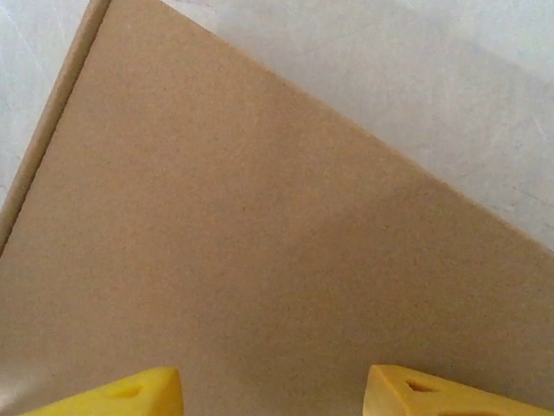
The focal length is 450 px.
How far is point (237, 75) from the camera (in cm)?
10.7
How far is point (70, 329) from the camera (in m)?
0.133
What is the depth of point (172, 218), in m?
0.116
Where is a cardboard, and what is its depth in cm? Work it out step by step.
Location: (200, 221)
Opposite edges: (15, 183), (531, 403)
Span in pixels = sqrt((531 - 15)^2 + (403 - 183)^2) = 561 px
Actual span ≈ 14.3 cm
Depth = focal length * actual span / span in pixels = 450 * 14.3 / 561 = 11.5 cm
